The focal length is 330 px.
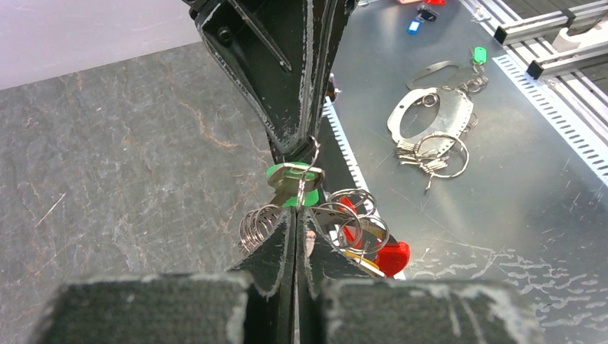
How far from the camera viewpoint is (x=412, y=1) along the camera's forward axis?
78.5 centimetres

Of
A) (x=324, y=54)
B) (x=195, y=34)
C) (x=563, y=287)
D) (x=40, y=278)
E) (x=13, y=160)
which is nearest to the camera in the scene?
(x=324, y=54)

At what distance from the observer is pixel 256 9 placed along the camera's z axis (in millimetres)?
161

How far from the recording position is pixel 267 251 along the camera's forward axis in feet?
0.313

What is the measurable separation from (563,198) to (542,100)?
20.0 cm

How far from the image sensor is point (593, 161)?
1.691 ft

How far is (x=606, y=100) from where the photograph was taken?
58.0 cm

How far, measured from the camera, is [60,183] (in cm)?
58.5

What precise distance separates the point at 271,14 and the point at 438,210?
0.420 meters

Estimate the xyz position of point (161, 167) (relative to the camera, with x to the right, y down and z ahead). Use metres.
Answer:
(-0.254, -0.008, 0.585)

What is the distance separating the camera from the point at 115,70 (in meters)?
0.752

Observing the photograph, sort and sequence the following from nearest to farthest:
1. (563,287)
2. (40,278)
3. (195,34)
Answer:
1. (563,287)
2. (40,278)
3. (195,34)

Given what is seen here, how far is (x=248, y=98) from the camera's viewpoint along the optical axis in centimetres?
15.2

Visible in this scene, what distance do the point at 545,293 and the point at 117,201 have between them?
0.644 meters

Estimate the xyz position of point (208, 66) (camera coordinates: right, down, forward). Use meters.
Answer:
(-0.210, -0.233, 0.726)

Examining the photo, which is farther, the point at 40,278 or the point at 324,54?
the point at 40,278

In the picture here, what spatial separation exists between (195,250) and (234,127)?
24.0 centimetres

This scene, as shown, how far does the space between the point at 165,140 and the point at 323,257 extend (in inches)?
23.51

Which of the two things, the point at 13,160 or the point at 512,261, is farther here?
the point at 13,160

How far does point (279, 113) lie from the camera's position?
146mm

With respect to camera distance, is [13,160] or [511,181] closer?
[511,181]

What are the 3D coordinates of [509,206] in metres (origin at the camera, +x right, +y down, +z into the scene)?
(0.302, 0.051, 0.486)

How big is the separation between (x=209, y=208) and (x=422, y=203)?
33.2cm
